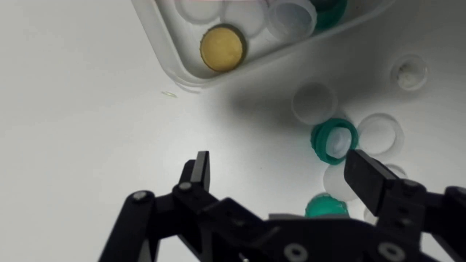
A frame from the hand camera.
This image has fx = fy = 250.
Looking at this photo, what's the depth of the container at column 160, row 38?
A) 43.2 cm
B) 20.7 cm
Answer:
B
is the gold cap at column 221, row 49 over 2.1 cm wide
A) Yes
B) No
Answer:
A
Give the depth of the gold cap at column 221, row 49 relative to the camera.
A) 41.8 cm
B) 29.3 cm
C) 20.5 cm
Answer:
C
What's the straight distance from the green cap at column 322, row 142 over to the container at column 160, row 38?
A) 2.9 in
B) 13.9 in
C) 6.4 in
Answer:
C
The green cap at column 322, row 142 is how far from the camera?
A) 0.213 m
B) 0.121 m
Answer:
A
